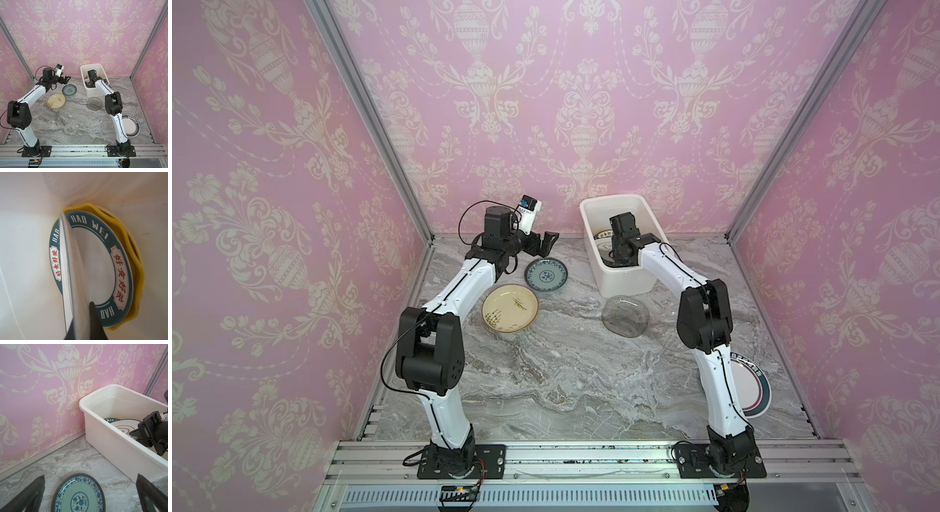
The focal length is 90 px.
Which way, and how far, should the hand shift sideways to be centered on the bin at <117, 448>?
8.4 centimetres to the right

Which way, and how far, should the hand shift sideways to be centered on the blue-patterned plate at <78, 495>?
3.4 centimetres to the left

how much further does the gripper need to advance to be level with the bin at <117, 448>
approximately 16.6 centimetres

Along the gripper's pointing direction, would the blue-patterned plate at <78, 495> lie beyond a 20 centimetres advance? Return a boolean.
false

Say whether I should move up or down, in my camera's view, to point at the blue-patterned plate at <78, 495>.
down

